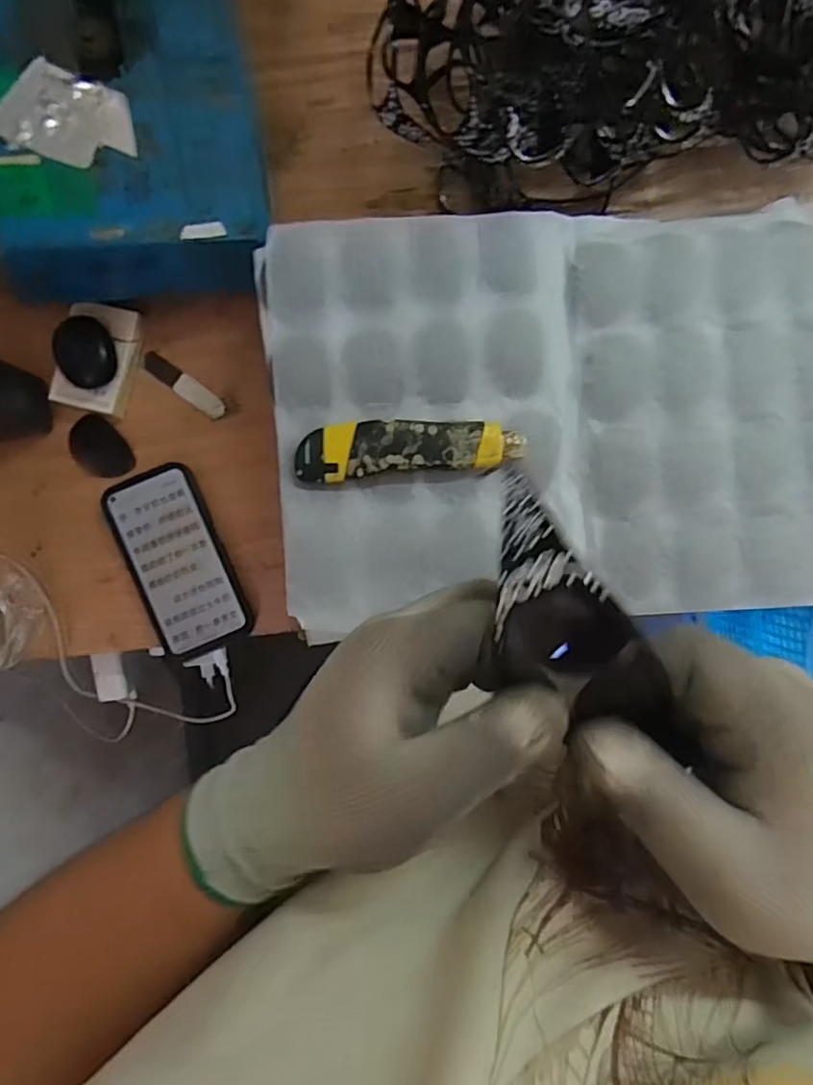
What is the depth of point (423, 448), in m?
0.406
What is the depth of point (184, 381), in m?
0.527
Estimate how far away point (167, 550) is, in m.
0.516
